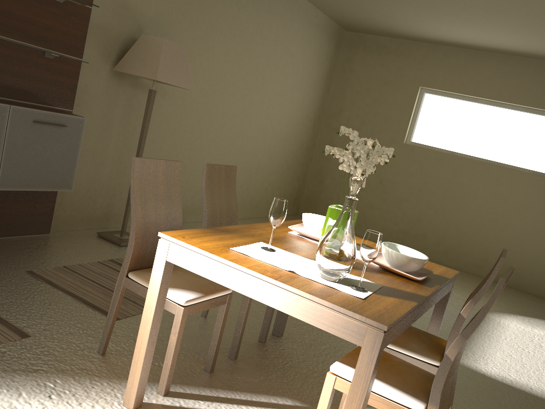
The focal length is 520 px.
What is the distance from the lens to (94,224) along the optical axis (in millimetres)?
4797

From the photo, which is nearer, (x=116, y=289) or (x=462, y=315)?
(x=462, y=315)

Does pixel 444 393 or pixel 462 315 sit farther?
pixel 462 315

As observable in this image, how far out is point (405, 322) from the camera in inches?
77.6

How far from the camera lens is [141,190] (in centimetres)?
256

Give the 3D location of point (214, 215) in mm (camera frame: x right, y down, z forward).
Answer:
(-342, 63, 3094)

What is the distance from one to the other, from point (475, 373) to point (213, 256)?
253 centimetres

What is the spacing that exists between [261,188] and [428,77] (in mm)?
2900

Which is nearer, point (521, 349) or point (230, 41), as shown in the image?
point (521, 349)

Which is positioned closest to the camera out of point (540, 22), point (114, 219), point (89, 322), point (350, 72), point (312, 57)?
point (89, 322)

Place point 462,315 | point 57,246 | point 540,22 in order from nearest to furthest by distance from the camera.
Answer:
point 462,315 → point 57,246 → point 540,22

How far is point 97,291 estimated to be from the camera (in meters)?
3.41

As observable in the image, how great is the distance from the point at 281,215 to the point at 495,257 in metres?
5.77

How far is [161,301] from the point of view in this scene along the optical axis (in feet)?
7.20

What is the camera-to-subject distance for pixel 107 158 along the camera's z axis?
4695 mm

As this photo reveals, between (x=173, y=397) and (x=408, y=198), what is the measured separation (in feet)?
19.3

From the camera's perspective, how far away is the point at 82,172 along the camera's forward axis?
4.51 m

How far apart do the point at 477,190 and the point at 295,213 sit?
9.16 feet

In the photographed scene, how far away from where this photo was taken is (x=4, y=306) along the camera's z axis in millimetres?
2897

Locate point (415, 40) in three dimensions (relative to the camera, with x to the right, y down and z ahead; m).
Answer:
(2.07, -2.37, 7.54)

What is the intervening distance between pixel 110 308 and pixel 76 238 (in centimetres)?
202

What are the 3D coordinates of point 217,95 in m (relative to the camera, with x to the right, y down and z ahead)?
(-0.61, -1.21, 5.80)

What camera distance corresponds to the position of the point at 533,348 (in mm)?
4555
